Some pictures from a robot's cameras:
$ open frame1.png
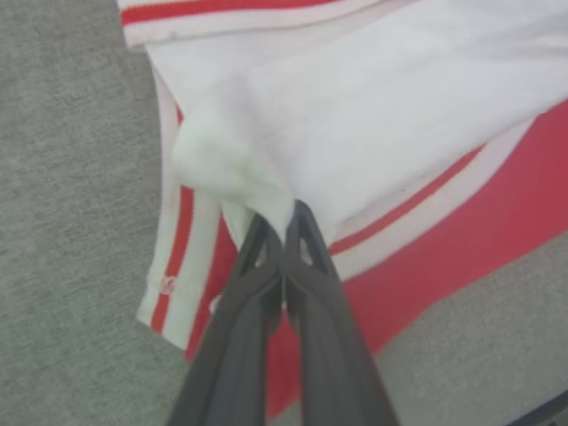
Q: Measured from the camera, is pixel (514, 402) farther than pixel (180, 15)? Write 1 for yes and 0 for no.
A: 1
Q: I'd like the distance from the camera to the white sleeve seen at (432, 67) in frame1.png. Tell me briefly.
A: I'd say 0.121 m.
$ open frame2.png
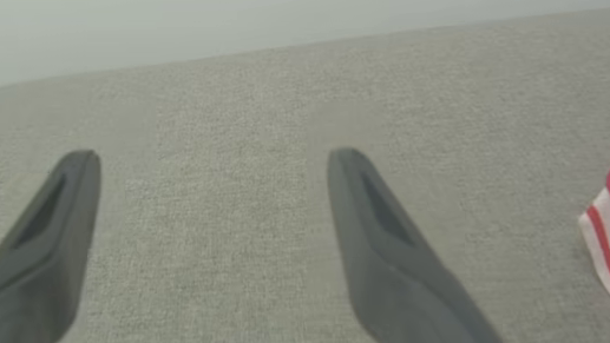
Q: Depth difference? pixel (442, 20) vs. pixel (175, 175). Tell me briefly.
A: Looks like 0.343 m.
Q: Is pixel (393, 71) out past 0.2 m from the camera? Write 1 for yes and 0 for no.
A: 1
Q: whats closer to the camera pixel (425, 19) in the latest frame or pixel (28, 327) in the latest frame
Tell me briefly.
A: Closer: pixel (28, 327) in the latest frame
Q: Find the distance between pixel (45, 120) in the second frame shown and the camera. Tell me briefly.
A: Estimated at 0.409 m.
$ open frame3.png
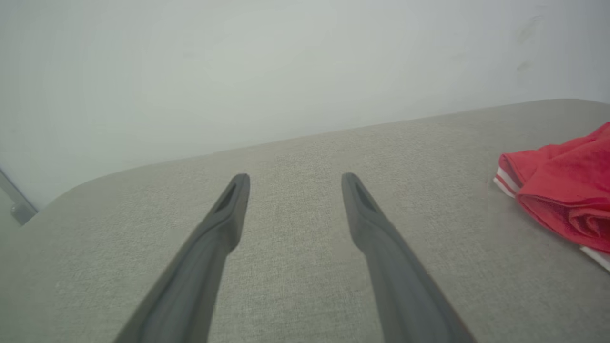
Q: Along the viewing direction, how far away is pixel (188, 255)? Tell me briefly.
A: The camera is 0.065 m from pixel (188, 255).
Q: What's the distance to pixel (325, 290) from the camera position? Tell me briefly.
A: Approximately 0.183 m.
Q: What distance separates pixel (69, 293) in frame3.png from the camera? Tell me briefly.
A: Close to 0.206 m.
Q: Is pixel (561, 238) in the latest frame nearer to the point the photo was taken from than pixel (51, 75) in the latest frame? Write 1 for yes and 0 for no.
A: 1
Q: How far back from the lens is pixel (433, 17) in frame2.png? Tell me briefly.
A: Its depth is about 0.665 m.
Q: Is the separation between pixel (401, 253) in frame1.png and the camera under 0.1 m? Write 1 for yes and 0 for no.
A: 0
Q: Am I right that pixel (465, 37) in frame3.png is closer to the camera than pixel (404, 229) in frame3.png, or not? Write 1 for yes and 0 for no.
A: 0
